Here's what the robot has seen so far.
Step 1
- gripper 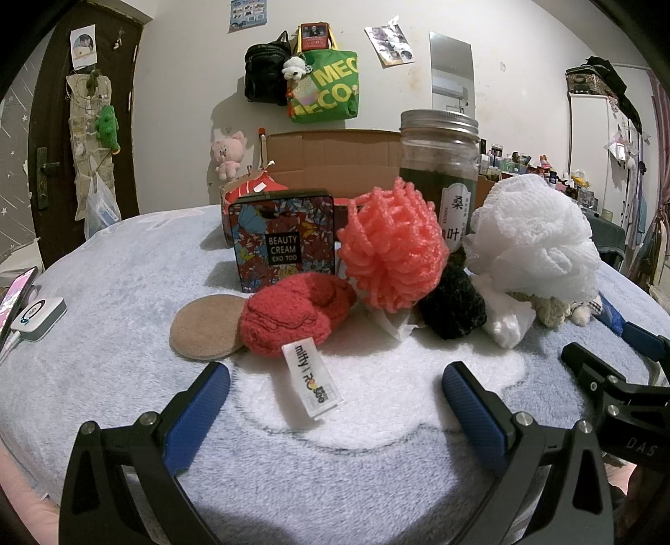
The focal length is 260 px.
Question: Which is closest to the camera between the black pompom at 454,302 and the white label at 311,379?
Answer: The white label.

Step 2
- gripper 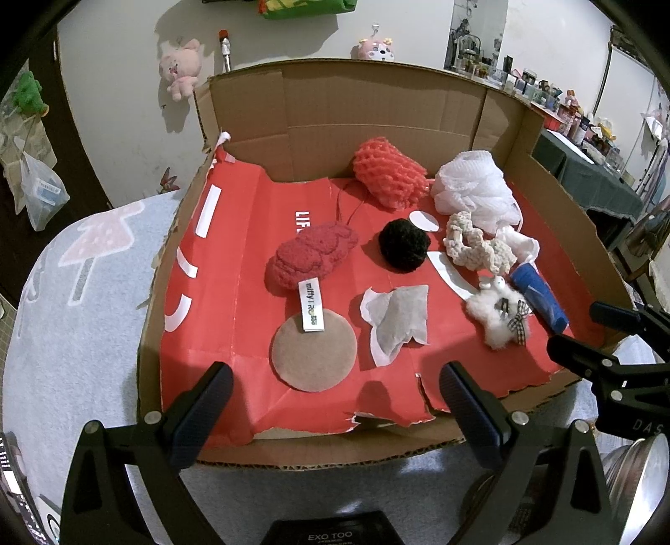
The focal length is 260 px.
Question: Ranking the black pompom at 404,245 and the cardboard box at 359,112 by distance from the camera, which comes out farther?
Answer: The cardboard box.

